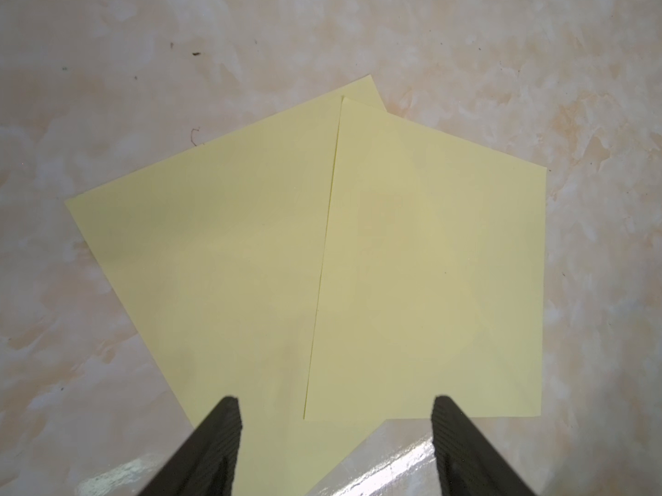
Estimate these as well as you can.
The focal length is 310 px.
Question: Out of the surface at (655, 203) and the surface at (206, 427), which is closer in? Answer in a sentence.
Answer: The surface at (206, 427) is closer.

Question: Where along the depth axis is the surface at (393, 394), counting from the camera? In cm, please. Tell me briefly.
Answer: 20.8 cm or so.

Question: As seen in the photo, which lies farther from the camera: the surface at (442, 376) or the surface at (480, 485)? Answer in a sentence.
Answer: That's the surface at (442, 376).

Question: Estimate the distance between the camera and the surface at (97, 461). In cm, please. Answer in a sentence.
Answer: Its depth is about 15.5 cm.

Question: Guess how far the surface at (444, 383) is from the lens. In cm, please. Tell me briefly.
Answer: Depth: 22.1 cm.

